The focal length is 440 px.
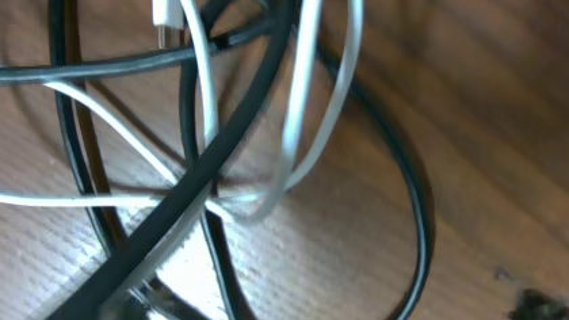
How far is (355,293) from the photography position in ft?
0.508

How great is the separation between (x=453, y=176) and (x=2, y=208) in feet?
0.528

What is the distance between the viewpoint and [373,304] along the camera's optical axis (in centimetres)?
15.5

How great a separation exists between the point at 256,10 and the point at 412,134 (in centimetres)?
6.6

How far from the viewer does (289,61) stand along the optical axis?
14.9cm

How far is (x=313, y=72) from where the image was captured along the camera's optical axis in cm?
14.8

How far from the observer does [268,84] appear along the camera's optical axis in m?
0.142

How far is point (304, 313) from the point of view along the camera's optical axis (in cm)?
15.8

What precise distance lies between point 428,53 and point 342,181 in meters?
0.051

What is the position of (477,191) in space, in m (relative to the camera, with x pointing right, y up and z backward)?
(0.067, -0.011, -0.146)

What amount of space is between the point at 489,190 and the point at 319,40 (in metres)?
0.077

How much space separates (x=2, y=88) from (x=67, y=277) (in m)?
0.070

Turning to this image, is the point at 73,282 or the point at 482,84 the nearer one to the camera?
the point at 482,84

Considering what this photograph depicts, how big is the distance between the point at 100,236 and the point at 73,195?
0.017 m

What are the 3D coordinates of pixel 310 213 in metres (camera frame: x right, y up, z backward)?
(0.010, -0.019, -0.153)

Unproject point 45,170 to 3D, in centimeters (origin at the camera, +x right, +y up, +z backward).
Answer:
(-8.4, -0.4, -16.2)

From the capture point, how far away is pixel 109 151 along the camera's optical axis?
159mm

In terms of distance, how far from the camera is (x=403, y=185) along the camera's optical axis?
0.489ft

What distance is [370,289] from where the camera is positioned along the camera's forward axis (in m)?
0.154
